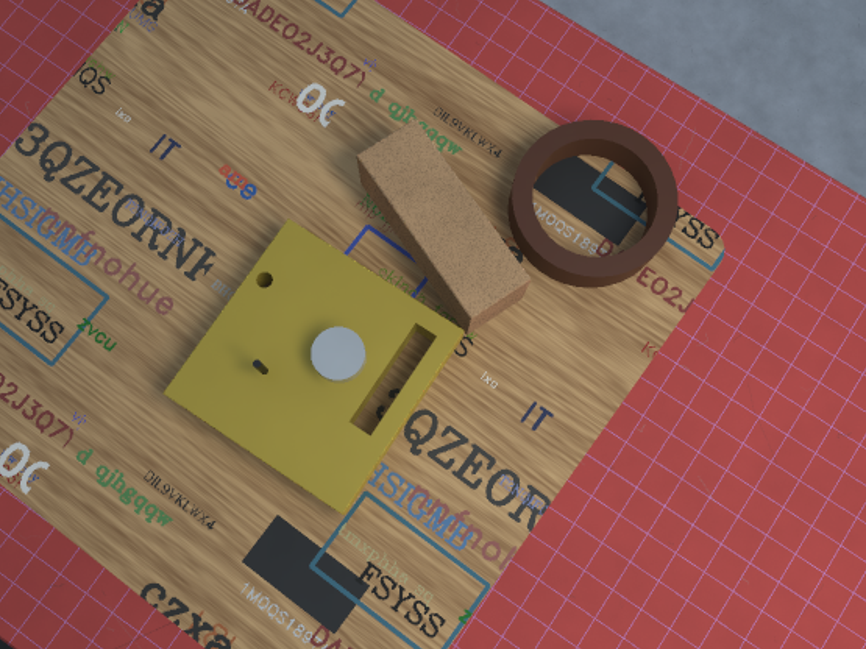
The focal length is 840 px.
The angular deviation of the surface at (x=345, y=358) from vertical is 90°.
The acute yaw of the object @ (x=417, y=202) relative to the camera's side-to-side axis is 56°.
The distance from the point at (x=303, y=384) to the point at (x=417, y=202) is 125 mm.
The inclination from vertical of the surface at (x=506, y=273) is 90°.
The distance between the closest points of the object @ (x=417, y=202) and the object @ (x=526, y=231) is 17 mm.
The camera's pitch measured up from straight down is 13°.
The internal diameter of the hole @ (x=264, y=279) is 10 mm.
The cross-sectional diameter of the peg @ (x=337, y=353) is 31 mm.
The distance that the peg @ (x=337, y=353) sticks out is 11 mm.
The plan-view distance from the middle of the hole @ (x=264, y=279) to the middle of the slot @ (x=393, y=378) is 98 mm.
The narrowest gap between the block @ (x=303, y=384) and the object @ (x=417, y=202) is 3 mm.
